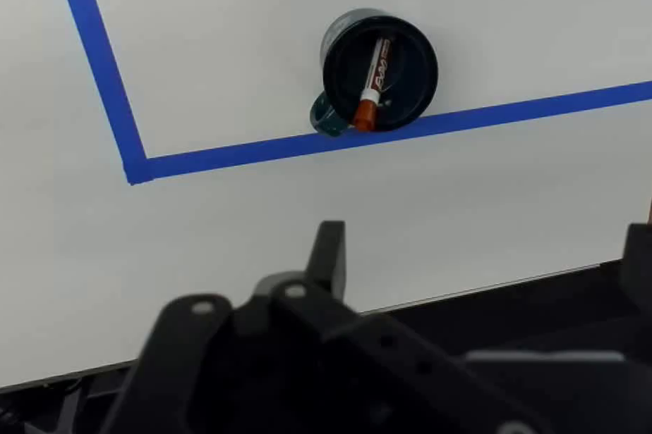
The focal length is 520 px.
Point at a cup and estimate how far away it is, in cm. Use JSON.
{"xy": [416, 75], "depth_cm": 48.6}
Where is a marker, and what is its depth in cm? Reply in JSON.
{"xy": [372, 85], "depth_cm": 47.2}
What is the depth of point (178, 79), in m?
0.515
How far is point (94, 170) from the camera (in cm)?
53.8
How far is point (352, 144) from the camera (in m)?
0.584
